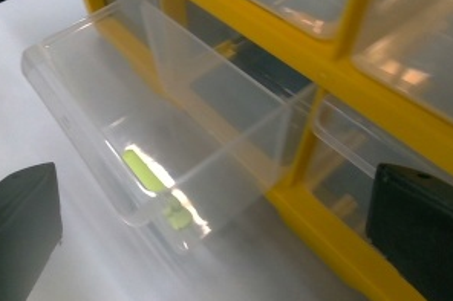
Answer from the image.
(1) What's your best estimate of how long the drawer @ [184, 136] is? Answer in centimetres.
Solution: Around 14.8 centimetres long.
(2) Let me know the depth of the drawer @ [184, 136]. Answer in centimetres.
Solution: I'd estimate 25.9 centimetres.
